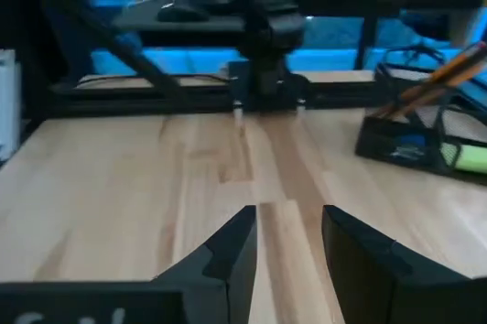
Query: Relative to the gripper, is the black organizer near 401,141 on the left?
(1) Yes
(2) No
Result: 2
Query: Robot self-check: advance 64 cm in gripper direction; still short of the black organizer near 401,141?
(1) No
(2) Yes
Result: 1
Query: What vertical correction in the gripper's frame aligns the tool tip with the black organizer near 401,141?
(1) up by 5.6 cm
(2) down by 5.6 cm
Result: 2
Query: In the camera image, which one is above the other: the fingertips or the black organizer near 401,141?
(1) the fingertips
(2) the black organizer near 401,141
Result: 2
